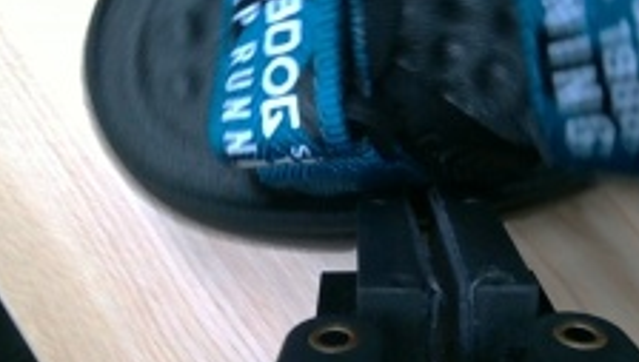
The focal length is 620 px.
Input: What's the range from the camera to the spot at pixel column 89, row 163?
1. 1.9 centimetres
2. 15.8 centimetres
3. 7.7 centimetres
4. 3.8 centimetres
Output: 2
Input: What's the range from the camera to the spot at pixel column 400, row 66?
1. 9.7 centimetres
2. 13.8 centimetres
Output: 1
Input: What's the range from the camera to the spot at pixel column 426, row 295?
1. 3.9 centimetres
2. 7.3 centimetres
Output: 2
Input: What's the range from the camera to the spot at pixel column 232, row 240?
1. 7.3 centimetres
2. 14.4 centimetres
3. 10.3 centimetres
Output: 2
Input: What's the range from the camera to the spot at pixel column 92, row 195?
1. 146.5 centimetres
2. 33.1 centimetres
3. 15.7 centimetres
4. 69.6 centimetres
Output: 3
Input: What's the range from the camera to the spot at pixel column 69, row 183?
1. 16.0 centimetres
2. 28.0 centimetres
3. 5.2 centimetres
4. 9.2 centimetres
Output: 1
